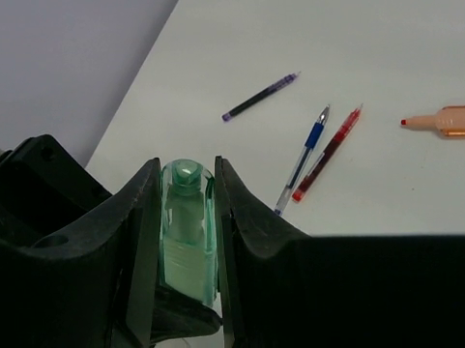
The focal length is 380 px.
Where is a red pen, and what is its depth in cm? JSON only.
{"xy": [341, 134], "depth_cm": 39.6}
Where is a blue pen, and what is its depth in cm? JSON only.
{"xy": [318, 128], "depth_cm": 41.6}
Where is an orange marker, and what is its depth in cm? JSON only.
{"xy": [455, 121], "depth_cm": 32.2}
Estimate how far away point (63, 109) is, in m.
0.694
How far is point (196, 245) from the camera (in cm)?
15.5
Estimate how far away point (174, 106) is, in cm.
61.4
